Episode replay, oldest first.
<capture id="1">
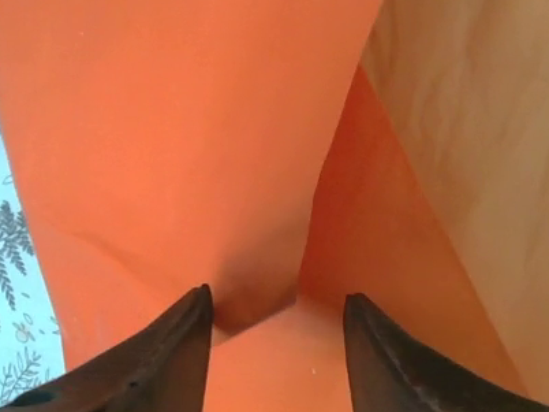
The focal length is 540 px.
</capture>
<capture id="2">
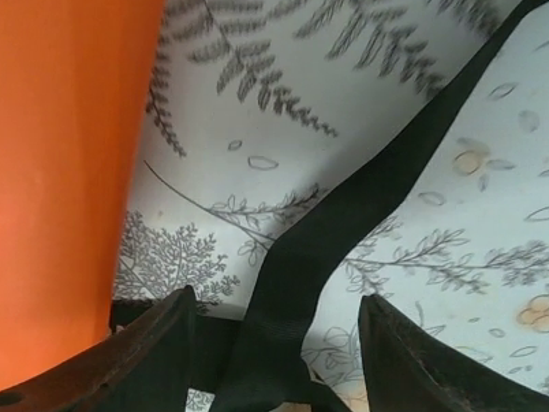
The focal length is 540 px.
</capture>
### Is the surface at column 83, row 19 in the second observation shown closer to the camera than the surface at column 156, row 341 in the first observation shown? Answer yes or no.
no

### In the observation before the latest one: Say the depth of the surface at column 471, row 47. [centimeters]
16.7

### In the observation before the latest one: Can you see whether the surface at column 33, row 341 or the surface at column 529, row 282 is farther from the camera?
surface at column 33, row 341

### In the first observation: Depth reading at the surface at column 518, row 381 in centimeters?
16.9

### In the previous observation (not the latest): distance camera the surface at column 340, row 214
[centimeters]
18.1

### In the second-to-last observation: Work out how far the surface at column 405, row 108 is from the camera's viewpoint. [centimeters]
17.6

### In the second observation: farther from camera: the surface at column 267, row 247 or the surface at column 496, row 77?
surface at column 267, row 247

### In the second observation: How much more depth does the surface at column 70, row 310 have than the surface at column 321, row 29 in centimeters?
3.9

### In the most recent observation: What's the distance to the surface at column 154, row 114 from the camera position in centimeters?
14.8

